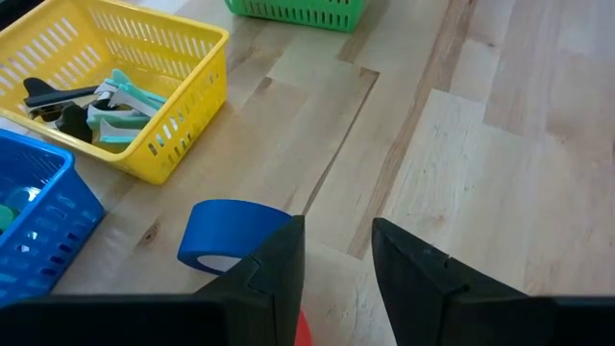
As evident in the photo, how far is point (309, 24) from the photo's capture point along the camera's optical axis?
293mm

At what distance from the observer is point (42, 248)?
16.3 centimetres

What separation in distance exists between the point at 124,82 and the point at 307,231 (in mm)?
174

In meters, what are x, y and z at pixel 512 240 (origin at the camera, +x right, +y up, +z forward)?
(0.124, -0.040, 0.188)

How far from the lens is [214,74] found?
8.30 inches

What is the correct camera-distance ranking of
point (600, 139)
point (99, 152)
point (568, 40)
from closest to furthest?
point (99, 152) < point (600, 139) < point (568, 40)

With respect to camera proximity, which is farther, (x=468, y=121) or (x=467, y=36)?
(x=467, y=36)

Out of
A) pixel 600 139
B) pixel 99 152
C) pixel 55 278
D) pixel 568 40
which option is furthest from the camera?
pixel 568 40

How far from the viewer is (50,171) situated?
184 mm

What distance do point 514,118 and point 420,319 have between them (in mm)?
224

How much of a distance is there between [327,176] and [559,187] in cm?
15.5

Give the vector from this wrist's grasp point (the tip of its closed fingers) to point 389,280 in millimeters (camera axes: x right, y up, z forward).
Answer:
(12, -10, -23)

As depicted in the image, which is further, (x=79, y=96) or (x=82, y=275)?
(x=79, y=96)

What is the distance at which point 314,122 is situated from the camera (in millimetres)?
239

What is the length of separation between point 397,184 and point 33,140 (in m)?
0.21

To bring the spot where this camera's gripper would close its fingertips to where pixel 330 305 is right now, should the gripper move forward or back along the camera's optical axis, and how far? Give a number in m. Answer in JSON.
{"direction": "forward", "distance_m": 0.064}

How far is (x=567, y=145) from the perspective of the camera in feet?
0.72

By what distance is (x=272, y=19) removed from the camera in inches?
11.98

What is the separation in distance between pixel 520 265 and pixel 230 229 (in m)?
0.17

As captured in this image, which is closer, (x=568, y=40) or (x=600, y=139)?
(x=600, y=139)

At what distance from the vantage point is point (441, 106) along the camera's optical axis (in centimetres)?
24.3

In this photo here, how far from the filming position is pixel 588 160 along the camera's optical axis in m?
0.21

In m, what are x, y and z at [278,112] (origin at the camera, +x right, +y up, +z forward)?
(-0.025, 0.049, 0.245)

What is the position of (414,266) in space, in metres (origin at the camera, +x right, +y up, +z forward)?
(0.024, -0.021, 0.071)

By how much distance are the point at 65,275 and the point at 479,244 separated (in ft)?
0.83

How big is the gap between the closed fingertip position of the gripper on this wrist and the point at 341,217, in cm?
9.1

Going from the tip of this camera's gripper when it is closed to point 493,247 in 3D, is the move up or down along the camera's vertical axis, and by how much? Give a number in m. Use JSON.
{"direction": "down", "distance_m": 0.024}
